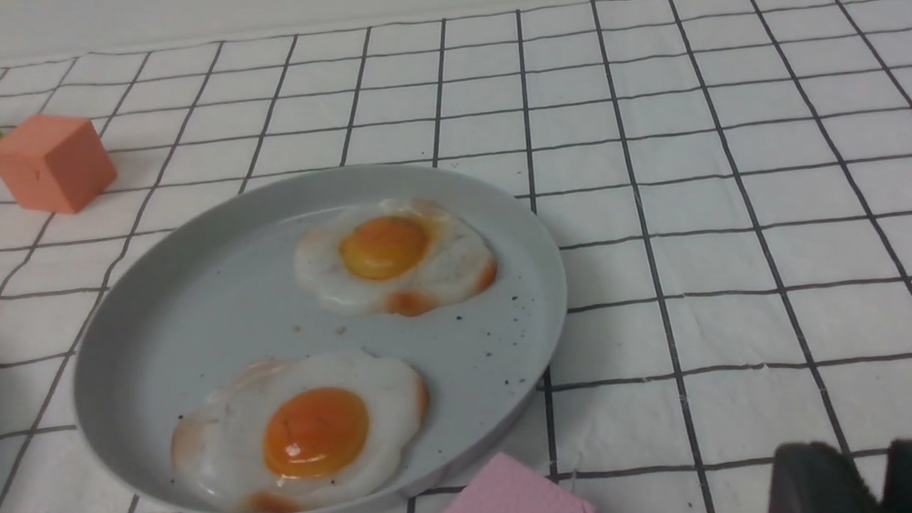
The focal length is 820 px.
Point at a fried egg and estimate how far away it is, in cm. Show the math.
Location: (289, 443)
Opposite edges: (171, 449), (421, 418)
Apparent size = sqrt((421 - 171)^2 + (449 - 418)^2) = 252 px
Real size: about 8.9 cm
Distance = focal length * real size / apparent size = 820 * 8.9 / 252 = 29.0 cm
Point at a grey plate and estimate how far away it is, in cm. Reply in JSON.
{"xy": [205, 311], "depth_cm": 35.0}
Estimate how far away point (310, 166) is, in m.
0.428
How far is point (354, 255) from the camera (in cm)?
35.4
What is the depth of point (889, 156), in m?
0.379
